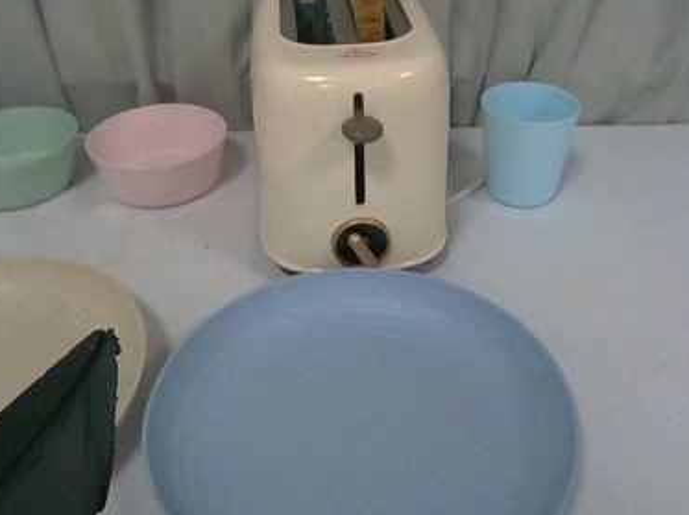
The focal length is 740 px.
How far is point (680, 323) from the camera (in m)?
0.475
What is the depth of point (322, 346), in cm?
45.3
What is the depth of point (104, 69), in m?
0.671
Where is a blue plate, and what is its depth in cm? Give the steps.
Position in the image: (361, 432)
Edges: (145, 436), (577, 436)
Apparent span = 577 - 145 = 432 px
Physical span: about 22.0 cm
Distance from the camera = focal length * physical span / apparent span = 740 * 22.0 / 432 = 37.7 cm
